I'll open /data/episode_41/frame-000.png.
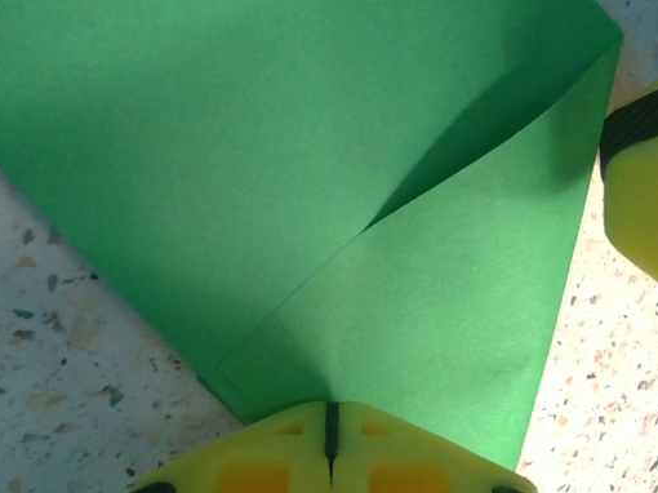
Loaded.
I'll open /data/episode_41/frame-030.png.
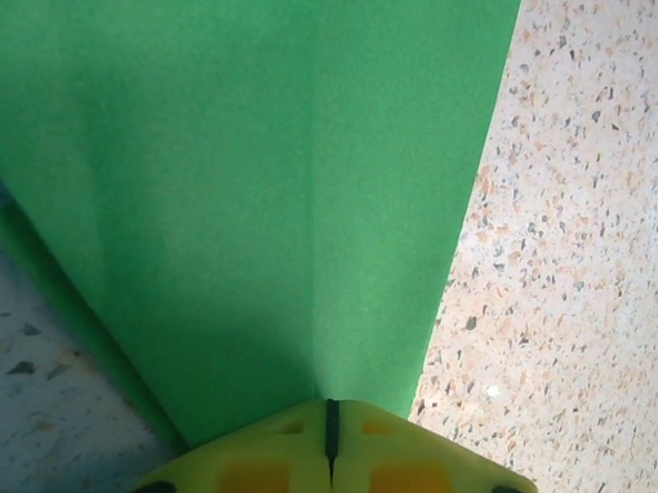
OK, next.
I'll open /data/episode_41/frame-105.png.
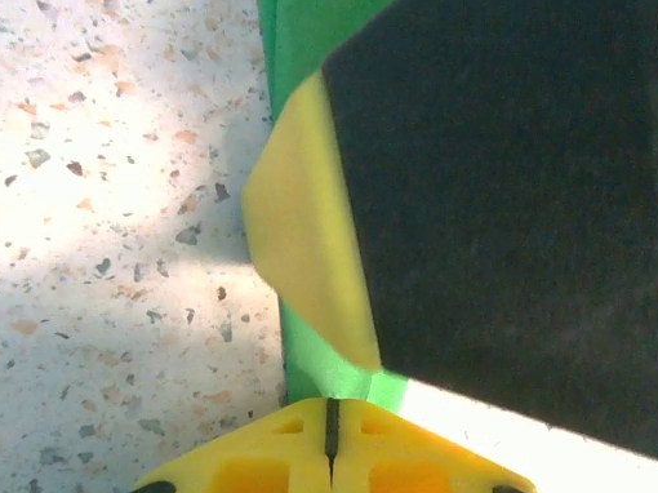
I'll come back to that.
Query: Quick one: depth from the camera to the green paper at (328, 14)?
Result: 10.3 centimeters
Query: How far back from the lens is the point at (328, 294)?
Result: 6.2 centimeters
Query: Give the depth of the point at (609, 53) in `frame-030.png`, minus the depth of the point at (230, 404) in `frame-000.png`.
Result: 5.4 centimeters
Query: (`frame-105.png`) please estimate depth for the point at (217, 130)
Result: 9.2 centimeters
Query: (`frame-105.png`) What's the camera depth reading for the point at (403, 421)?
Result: 8.0 centimeters
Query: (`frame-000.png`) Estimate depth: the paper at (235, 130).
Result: 7.6 centimeters
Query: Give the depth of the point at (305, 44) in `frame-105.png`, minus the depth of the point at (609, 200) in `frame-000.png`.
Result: 2.1 centimeters
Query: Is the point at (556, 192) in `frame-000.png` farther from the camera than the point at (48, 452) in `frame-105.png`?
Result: yes
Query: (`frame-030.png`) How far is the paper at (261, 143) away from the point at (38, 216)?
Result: 3.3 centimeters
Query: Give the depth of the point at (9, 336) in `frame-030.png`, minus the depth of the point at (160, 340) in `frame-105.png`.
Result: -2.3 centimeters
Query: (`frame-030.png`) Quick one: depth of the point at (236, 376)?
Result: 8.2 centimeters
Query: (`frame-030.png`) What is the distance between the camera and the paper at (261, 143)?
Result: 7.8 centimeters
